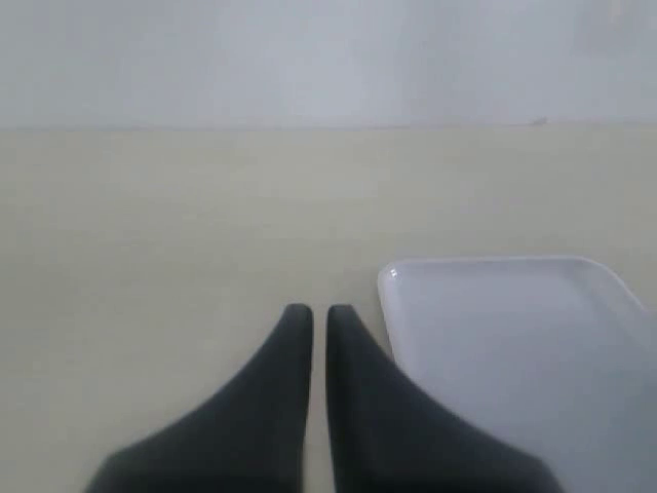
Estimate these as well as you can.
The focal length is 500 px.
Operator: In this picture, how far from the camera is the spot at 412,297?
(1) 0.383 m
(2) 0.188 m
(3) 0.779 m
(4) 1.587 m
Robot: 1
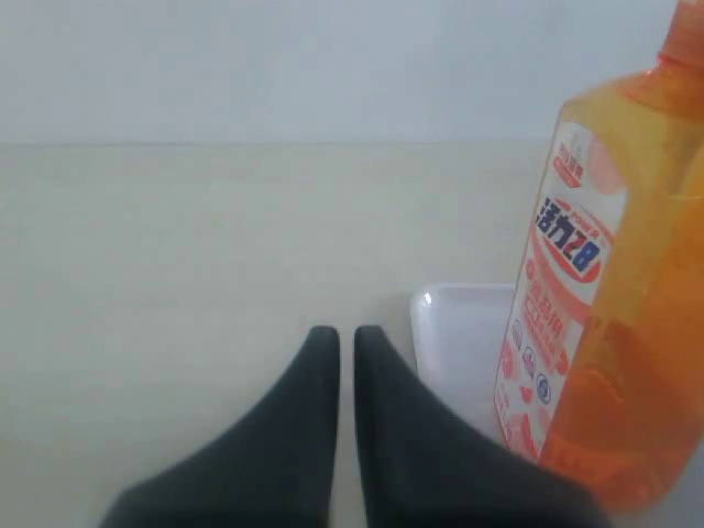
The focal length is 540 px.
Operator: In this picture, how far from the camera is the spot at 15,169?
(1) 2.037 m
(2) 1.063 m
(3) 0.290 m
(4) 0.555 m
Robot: 4
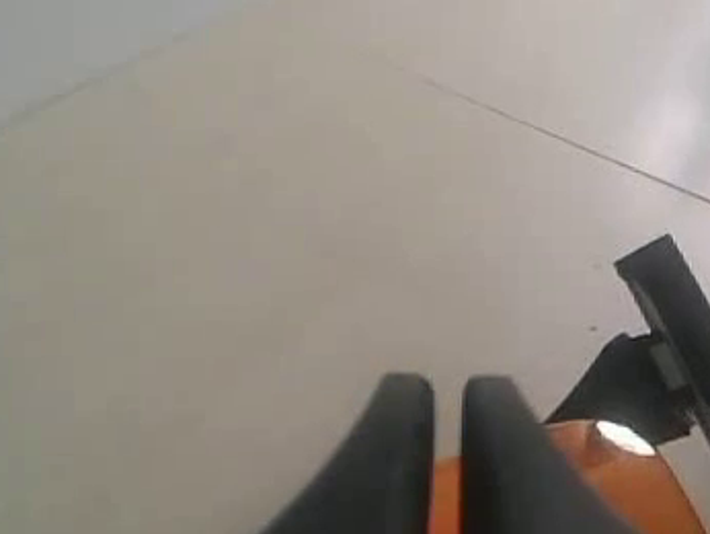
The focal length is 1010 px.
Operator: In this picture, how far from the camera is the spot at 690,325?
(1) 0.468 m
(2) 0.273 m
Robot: 2
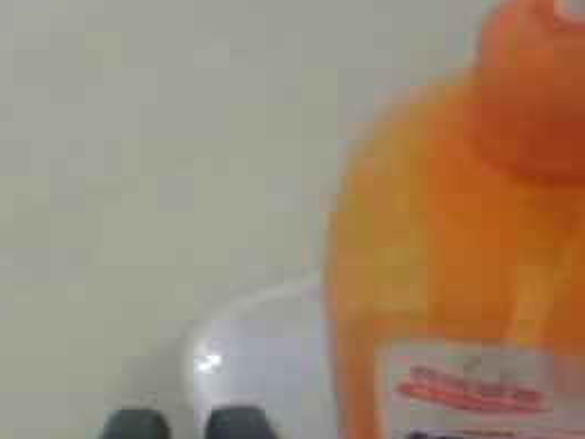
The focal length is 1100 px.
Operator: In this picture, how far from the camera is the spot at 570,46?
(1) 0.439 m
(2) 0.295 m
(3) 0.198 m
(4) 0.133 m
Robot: 3
